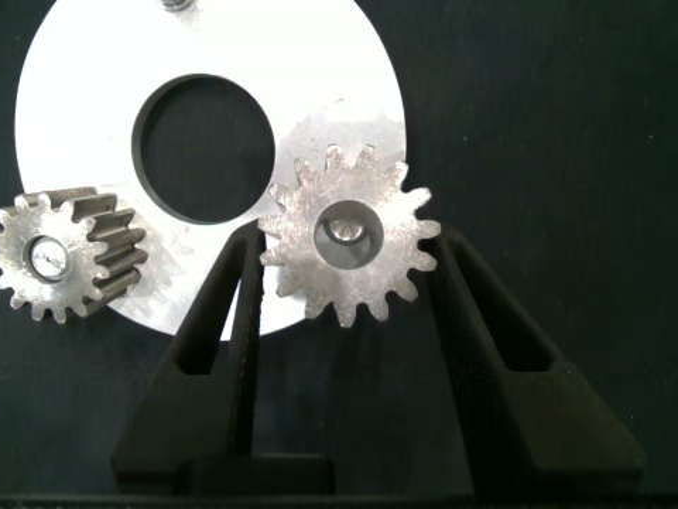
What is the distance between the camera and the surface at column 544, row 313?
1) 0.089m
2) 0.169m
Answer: 2
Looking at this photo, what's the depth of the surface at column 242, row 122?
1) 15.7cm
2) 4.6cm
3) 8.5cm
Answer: 1
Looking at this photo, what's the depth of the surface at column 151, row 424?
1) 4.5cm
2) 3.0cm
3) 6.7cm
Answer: 3
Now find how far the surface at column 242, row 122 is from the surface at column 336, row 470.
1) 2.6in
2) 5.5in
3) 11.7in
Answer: 2
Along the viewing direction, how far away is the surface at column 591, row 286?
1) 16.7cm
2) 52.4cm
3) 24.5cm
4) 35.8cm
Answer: 1
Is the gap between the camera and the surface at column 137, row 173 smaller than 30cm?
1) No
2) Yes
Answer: 2
